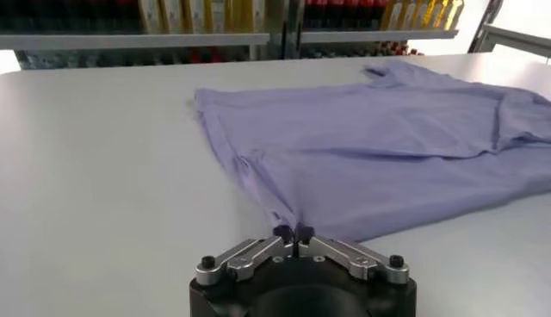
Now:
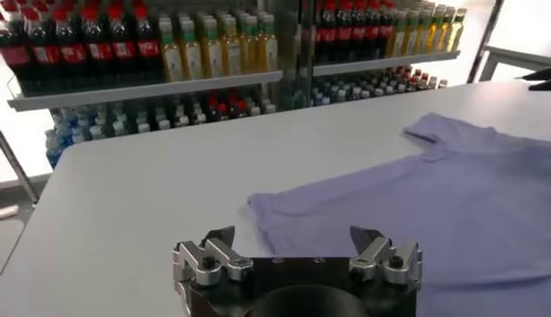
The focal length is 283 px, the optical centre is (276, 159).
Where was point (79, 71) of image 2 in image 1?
[45, 10]
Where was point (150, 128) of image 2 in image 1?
hidden
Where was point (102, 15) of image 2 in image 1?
out of view
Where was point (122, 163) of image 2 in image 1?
[62, 91]
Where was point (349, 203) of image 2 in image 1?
[306, 145]
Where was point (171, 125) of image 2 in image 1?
hidden
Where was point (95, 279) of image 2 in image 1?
out of view
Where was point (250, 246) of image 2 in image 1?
[182, 177]
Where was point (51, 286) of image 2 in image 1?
out of view
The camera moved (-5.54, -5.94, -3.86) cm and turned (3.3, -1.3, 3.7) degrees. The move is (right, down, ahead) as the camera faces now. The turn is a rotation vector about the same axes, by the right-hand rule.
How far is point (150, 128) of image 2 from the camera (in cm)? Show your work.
Same point in image 1: hidden, so can't triangulate
Depth ≈ 108.4 cm
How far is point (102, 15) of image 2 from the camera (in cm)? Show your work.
Same point in image 1: out of view, so can't triangulate
Depth ≈ 89.2 cm
